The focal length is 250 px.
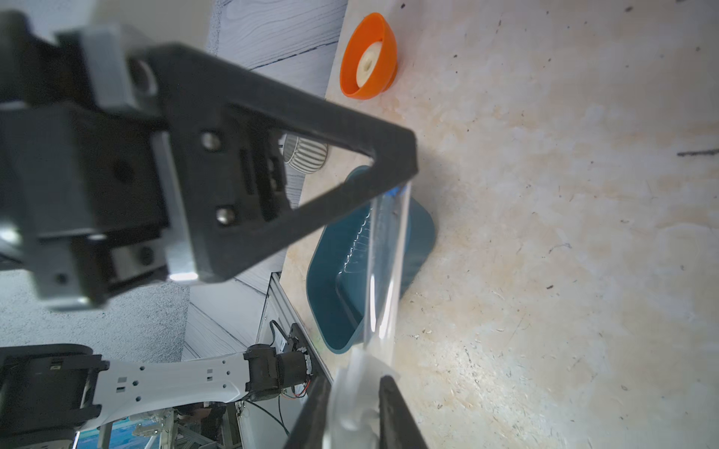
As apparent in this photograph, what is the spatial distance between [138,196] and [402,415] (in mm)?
91

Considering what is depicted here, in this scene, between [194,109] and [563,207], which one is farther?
[563,207]

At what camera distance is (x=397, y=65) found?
1.292ft

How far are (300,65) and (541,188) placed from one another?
517 millimetres

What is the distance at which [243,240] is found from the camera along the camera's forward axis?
0.074m

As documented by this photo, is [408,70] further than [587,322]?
Yes

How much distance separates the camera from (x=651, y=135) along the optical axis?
0.595 feet

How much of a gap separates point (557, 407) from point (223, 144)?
0.296m

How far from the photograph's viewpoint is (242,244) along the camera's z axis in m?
0.074

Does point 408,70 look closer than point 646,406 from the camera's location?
No

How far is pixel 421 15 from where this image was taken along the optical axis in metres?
0.364

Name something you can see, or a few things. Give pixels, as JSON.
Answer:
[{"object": "wipe", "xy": [356, 388]}, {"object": "tube", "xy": [385, 272]}]

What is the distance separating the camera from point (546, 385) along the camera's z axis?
0.219m

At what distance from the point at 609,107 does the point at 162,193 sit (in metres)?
0.301

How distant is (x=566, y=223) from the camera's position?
216 mm

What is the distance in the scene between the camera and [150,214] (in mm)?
68

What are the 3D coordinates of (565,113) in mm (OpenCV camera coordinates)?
(186, -103, 223)

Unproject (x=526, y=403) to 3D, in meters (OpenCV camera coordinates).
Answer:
(0.157, 0.140, 0.229)
